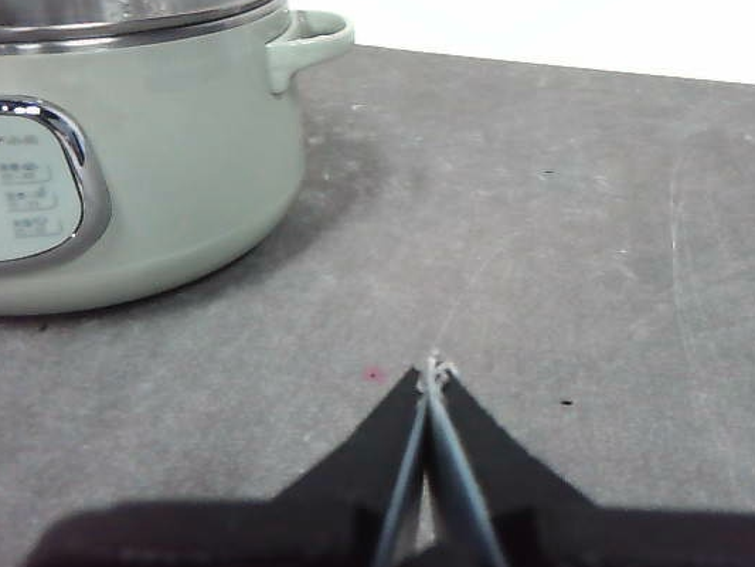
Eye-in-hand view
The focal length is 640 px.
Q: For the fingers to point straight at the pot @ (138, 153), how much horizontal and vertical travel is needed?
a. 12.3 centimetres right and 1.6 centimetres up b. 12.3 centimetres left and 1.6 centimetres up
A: b
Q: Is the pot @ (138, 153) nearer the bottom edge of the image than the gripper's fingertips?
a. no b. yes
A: a
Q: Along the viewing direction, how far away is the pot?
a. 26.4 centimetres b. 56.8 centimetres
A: a
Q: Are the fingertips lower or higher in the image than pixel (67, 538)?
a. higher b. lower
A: a
